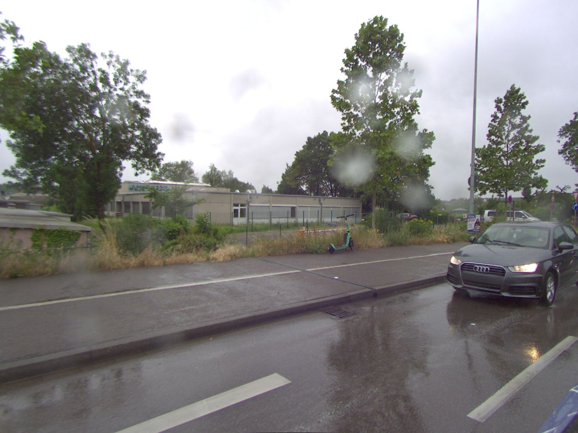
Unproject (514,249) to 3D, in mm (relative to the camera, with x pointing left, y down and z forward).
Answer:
(-4012, 567, 6306)

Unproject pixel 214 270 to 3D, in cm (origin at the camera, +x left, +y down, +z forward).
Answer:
(159, 110, 766)

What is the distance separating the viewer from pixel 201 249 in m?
10.5

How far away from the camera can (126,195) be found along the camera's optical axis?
6161cm

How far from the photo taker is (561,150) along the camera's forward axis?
46.0 metres

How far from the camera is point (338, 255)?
10467mm

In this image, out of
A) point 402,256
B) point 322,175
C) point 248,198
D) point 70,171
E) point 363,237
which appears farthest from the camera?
point 322,175

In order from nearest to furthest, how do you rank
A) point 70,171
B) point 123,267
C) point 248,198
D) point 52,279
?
point 52,279
point 123,267
point 70,171
point 248,198

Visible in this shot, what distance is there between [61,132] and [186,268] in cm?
2640

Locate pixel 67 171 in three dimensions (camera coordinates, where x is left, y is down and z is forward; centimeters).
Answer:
(1673, -327, 2740)

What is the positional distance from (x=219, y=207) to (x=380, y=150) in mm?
32816

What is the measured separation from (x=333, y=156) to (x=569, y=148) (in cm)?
4657

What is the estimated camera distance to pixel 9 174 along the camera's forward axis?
2777 cm

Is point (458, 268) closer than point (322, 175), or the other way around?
point (458, 268)

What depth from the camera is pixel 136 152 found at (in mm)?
34968

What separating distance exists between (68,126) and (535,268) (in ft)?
104

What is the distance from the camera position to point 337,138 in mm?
14064

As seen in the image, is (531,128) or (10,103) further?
(531,128)

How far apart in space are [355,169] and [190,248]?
292 inches

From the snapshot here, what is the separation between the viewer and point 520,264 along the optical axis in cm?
612

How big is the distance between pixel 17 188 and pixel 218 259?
2644cm

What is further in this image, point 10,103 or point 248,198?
point 248,198

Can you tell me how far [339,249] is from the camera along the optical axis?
11.9 m
